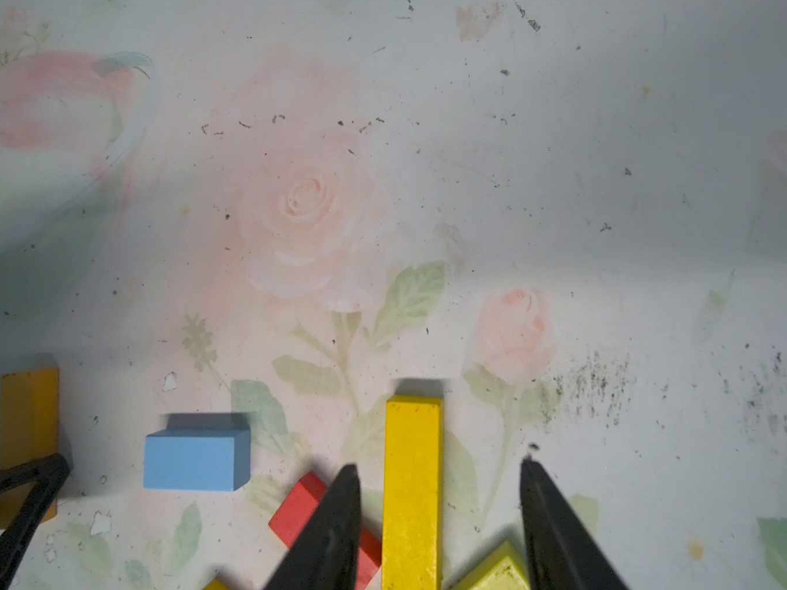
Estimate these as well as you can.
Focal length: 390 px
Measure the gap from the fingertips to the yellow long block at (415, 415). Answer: 0.118 metres
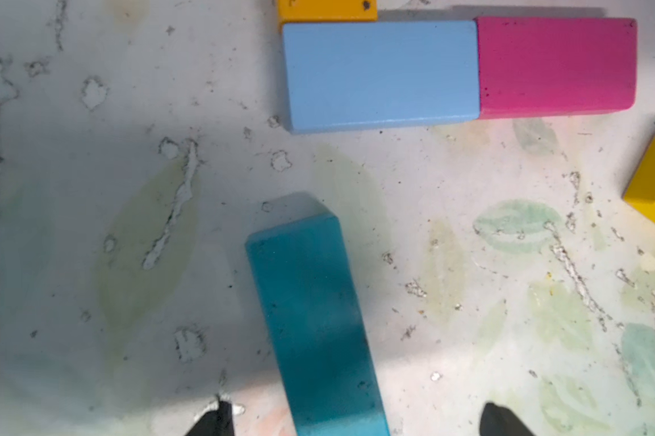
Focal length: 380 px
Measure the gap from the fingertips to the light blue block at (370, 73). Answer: 0.083 metres
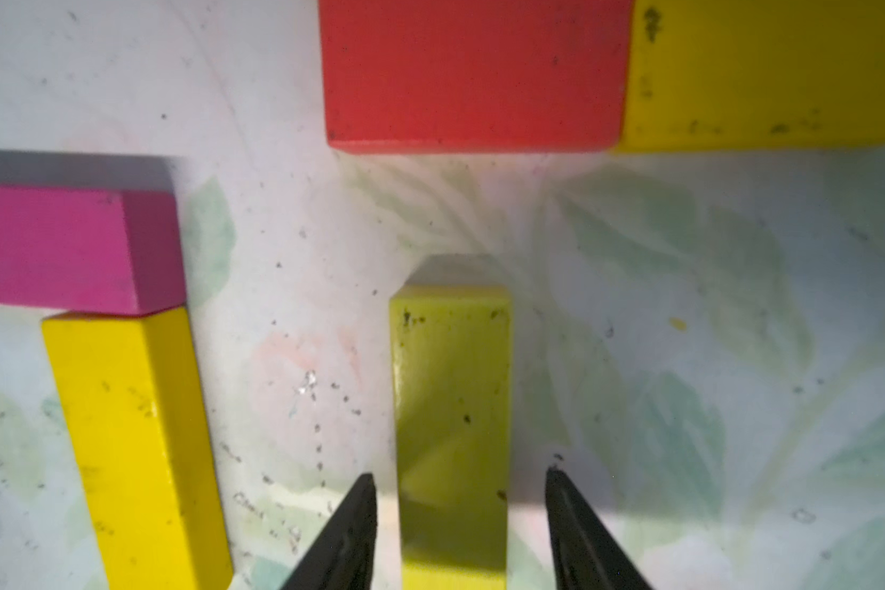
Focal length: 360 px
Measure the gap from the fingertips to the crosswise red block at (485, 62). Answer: 0.094 metres
